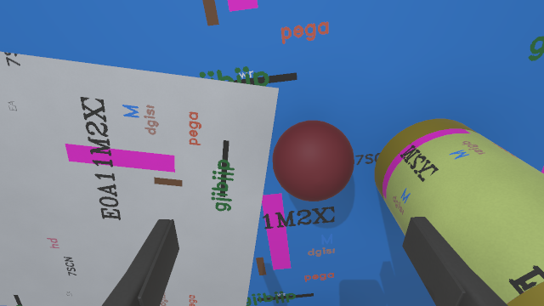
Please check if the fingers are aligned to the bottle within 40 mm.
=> No
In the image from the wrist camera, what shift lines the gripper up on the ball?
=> Move 12 mm to the right and 9 mm up.
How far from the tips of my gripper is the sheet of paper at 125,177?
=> Around 127 mm, I'd say.
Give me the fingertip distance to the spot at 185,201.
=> 108 mm from the fingertips.
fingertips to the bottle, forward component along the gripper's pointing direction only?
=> Close to 9 mm.
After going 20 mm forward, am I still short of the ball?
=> Yes
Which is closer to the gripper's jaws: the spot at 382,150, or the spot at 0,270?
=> Pretty sure it's the spot at 382,150.
